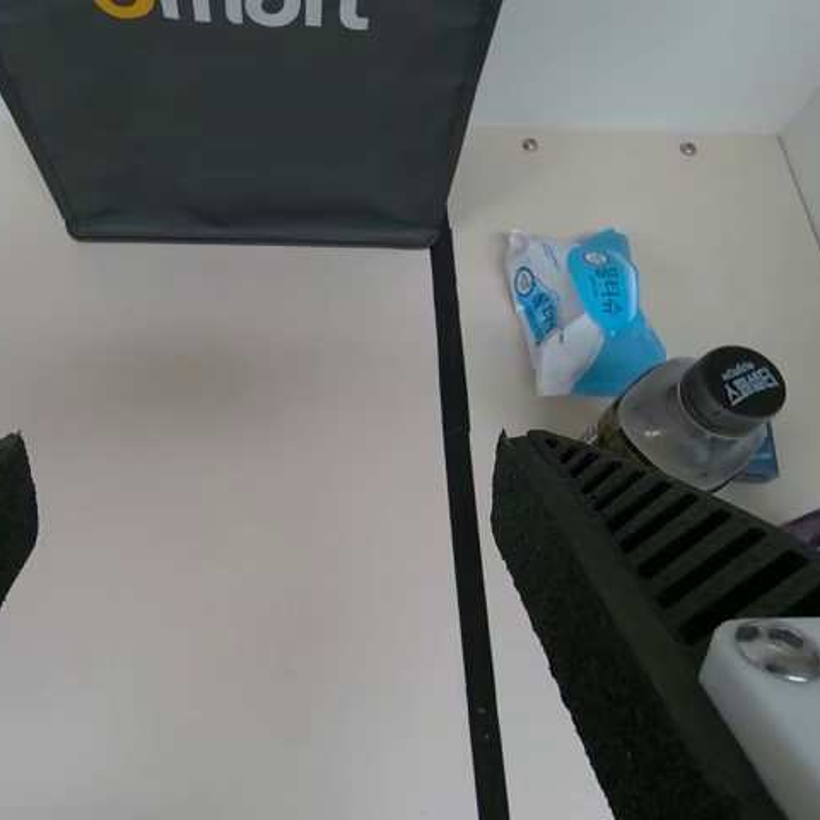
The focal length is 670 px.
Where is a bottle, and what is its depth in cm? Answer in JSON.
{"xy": [692, 419], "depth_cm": 31.9}
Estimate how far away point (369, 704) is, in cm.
39.9
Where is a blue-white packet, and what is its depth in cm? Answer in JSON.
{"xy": [593, 342], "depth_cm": 44.1}
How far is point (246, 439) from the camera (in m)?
0.468
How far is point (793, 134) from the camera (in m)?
0.577
